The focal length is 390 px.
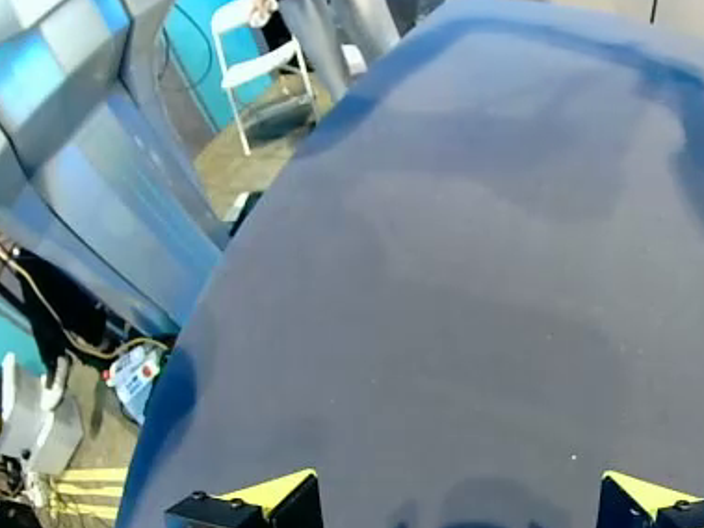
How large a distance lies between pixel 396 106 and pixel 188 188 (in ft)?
1.516

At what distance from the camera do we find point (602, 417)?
0.723 ft

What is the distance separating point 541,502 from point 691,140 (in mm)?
477

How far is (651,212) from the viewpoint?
0.305 metres

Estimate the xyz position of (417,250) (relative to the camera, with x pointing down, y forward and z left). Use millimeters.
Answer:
(-13, 360, -60)

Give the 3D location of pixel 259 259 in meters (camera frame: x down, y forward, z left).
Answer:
(-0.008, 0.423, 0.103)

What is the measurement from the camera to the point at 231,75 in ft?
6.199

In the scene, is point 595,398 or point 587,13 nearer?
point 595,398

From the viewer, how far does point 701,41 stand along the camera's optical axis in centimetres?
51.2

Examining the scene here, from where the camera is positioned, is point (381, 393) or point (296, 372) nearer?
point (381, 393)

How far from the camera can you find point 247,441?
306 mm

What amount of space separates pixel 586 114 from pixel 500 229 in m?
0.239

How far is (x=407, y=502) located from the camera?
236 millimetres

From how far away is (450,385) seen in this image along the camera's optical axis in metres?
0.276

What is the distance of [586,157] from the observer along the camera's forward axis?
37.0 centimetres

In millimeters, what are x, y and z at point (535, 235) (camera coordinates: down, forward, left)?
(-31, 329, -165)

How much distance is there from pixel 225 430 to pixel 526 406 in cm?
25.9

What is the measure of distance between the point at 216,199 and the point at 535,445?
1.968 meters

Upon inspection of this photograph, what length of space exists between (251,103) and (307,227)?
239.5 cm

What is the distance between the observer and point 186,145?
7.430ft

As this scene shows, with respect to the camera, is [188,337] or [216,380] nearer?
[216,380]

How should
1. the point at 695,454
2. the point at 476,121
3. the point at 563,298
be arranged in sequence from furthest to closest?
the point at 476,121, the point at 563,298, the point at 695,454

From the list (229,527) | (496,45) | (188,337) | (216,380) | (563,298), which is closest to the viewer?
(229,527)
